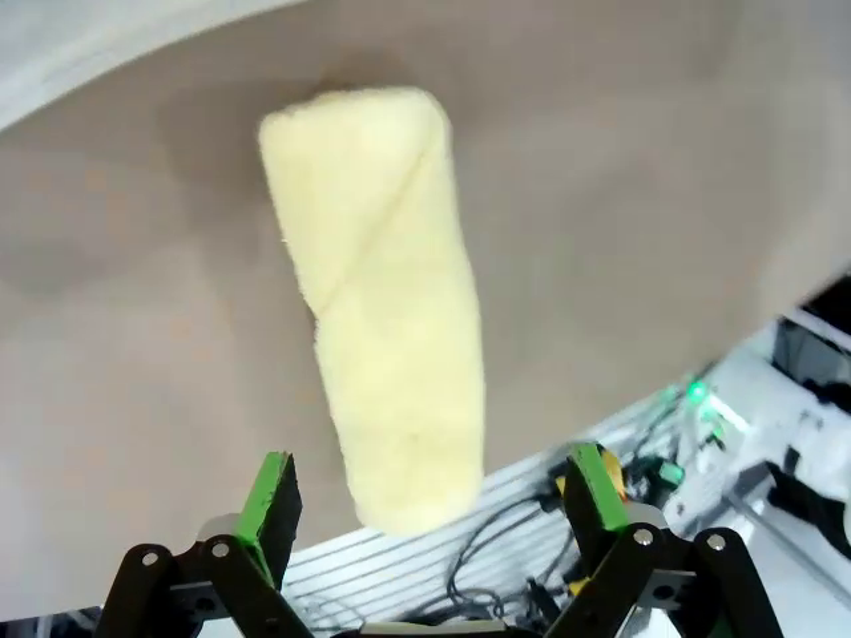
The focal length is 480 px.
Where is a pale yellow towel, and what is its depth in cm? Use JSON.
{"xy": [359, 160], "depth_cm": 16.2}
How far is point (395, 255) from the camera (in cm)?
17.7
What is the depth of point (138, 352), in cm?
22.2
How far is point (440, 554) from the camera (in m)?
0.566
